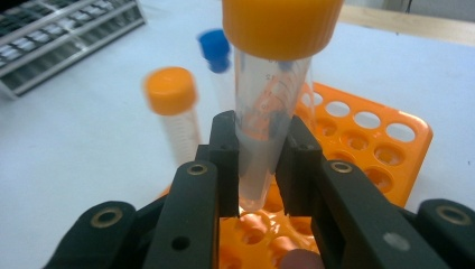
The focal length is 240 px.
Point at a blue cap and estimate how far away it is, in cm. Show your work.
Position in the image: (213, 42)
Edges: (210, 30), (221, 72)
Size in pixels = sqrt((221 - 210)**2 + (72 - 30)**2) = 43 px
Physical size ~ 2.2 cm
Distance from the camera = focal length * physical size / size in pixels = 240 * 2.2 / 43 = 12.3 cm
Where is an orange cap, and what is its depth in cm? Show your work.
Position in the image: (168, 85)
Edges: (148, 96), (194, 85)
Size in pixels = sqrt((194 - 148)**2 + (96 - 85)**2) = 47 px
Physical size ~ 1.8 cm
Distance from the camera = focal length * physical size / size in pixels = 240 * 1.8 / 47 = 9.2 cm
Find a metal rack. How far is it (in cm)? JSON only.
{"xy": [53, 30], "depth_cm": 36.0}
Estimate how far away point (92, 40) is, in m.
0.391
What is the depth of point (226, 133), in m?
0.088
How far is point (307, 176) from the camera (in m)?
0.079
